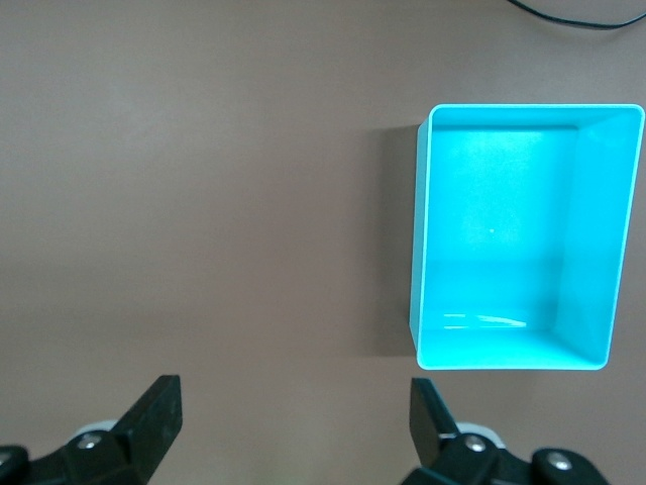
| blue box (x, y) | 595,254 |
